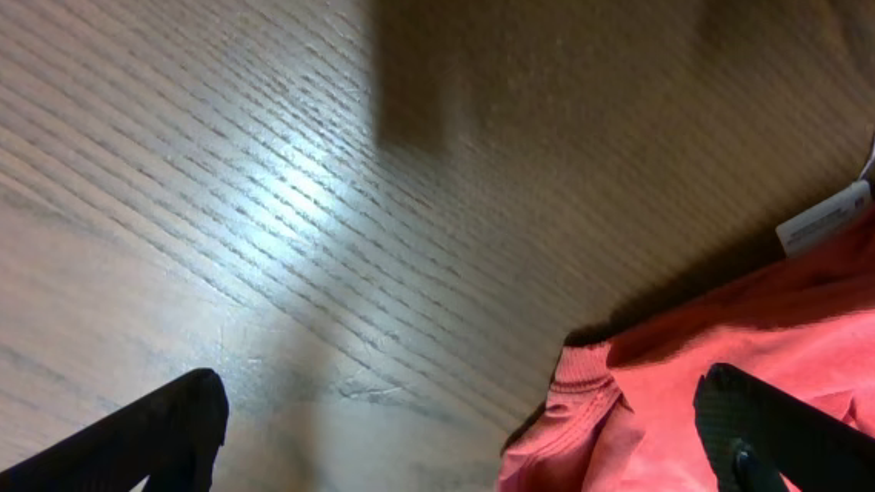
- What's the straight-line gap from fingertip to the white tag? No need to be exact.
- 143 mm
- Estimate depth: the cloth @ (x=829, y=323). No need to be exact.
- 151 mm
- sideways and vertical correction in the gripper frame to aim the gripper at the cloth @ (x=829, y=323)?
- right: 113 mm and down: 24 mm
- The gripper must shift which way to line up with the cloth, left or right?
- right
